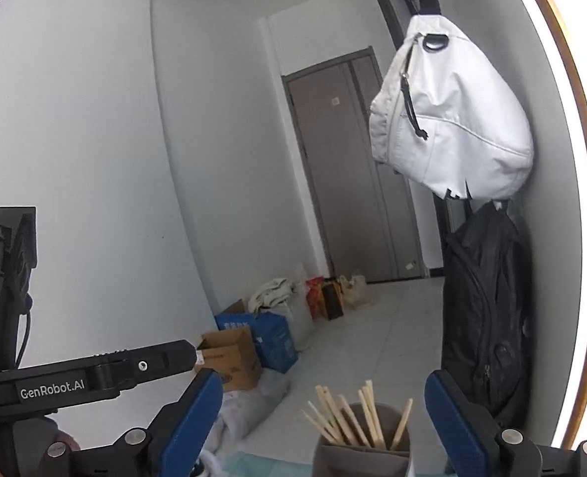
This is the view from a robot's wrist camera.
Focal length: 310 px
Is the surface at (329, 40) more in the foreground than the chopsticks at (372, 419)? nope
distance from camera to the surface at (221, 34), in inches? I'd say 77.4 inches.
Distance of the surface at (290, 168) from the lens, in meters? It's about 2.614 meters away.
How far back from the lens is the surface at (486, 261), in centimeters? 38.6 centimeters.
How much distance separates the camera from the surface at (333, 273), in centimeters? Estimated at 278.7 centimeters.
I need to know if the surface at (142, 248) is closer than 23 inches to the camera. nope
